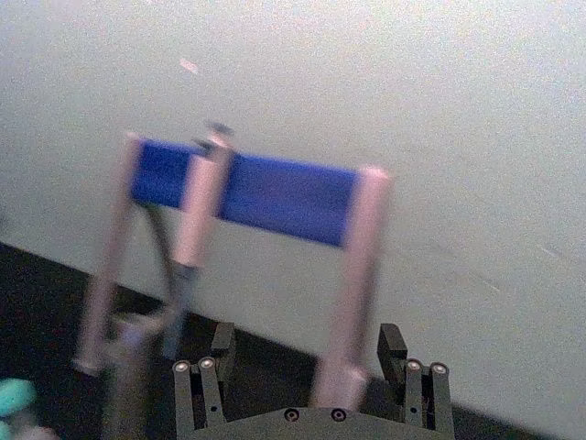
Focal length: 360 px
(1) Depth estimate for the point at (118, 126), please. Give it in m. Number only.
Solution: 0.554
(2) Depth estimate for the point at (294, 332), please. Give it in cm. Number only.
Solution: 50.8
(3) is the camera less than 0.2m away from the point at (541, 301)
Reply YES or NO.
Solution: NO
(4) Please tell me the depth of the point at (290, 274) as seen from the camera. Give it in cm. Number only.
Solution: 49.0
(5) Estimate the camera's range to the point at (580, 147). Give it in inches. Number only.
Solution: 13.2
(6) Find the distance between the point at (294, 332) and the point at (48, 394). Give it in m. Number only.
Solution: 0.295
